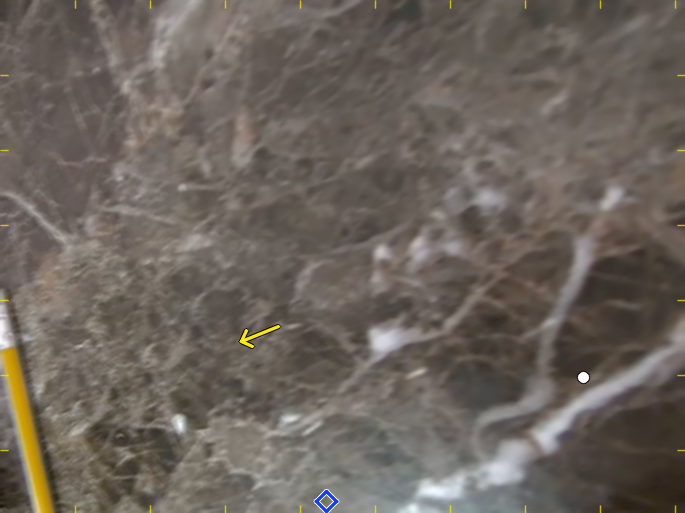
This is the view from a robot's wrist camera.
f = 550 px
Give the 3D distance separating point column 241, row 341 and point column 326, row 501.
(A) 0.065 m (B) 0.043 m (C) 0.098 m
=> B
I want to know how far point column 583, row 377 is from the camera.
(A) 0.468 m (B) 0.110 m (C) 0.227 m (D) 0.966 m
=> B
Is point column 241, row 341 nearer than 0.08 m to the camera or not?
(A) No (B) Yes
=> A
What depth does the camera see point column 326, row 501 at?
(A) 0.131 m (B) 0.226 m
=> A
